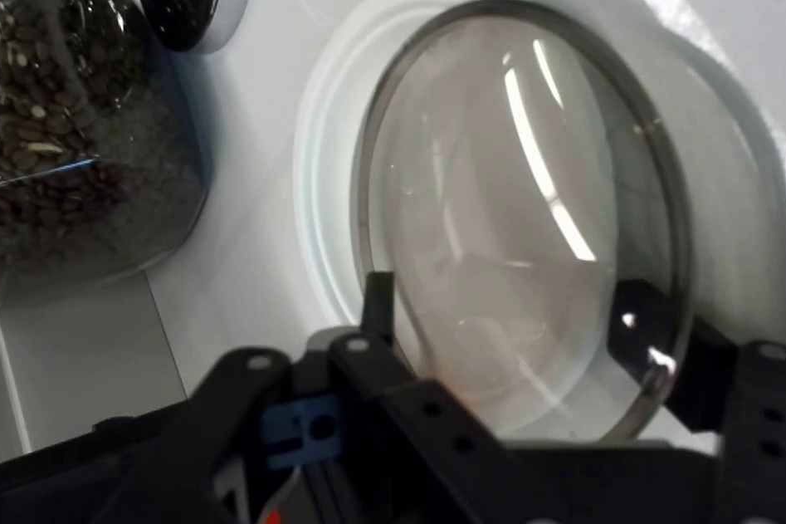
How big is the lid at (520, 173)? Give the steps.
Actual span ≈ 12.6 cm
Edges: (516, 0), (526, 428)
Apparent span = √((526 − 516)² + (428 − 0)²) = 428 px
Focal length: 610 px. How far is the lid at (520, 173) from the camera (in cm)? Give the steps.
Depth = focal length × actual span ÷ apparent span = 610 × 12.6 ÷ 428 = 18.0 cm
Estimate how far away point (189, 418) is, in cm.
10.0
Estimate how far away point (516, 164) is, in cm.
17.9
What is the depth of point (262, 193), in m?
0.317
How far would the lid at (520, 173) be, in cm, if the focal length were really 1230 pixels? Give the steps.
Depth = focal length × actual span ÷ apparent span = 1230 × 12.6 ÷ 428 = 36.2 cm
